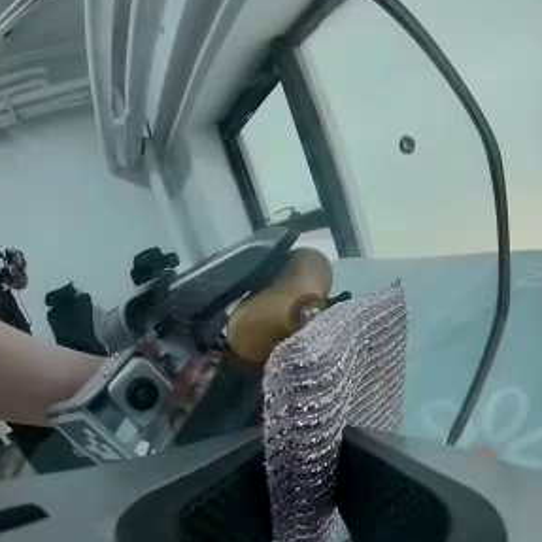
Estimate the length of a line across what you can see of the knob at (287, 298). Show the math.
Real size ≈ 7.0 cm
Opposite edges: (232, 350), (327, 261)
Apparent size = sqrt((327 - 232)^2 + (350 - 261)^2) = 130 px
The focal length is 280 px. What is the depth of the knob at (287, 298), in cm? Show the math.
Distance from the camera = focal length * real size / apparent size = 280 * 7.0 / 130 = 15.1 cm
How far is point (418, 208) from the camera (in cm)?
108.7
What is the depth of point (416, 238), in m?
1.159
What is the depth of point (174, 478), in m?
0.062
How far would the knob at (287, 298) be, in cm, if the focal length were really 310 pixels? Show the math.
Distance from the camera = focal length * real size / apparent size = 310 * 7.0 / 130 = 16.7 cm
